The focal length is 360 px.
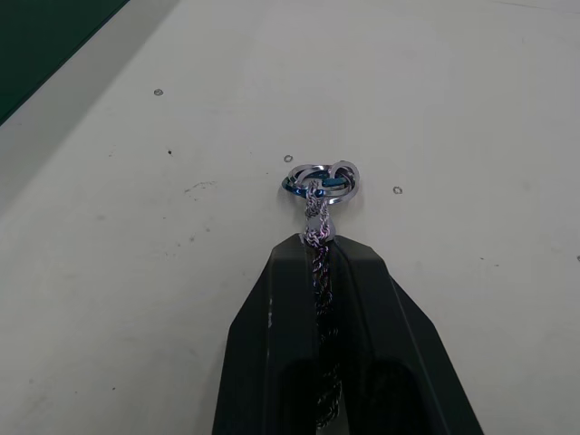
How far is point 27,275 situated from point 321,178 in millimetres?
88

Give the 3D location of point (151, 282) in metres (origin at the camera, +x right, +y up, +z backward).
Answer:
(-0.038, -0.017, -0.098)

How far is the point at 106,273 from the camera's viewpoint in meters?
0.099

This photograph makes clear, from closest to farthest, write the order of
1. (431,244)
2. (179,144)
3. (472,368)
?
(472,368)
(431,244)
(179,144)

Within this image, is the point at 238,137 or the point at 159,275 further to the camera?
the point at 238,137

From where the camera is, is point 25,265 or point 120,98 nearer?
point 25,265

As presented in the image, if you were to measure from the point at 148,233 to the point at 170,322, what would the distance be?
29 mm

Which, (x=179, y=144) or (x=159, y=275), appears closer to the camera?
(x=159, y=275)

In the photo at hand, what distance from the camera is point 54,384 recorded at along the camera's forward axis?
0.083m

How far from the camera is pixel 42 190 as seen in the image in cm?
11.2

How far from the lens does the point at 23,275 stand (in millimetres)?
97

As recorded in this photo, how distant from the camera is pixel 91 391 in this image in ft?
0.271

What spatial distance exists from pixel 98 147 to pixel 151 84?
0.038 m

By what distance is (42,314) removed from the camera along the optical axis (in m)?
0.091

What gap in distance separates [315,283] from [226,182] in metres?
0.047

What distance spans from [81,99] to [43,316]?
0.088 meters

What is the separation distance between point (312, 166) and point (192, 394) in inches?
2.91

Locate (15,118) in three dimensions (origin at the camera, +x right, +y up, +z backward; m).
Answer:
(-0.102, 0.038, -0.130)

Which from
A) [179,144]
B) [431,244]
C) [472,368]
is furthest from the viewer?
[179,144]

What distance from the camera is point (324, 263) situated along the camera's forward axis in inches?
3.77

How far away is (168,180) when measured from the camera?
11.8 centimetres

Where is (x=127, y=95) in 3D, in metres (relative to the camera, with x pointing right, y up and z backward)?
(-0.065, 0.049, -0.140)

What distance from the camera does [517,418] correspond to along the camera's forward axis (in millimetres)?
80
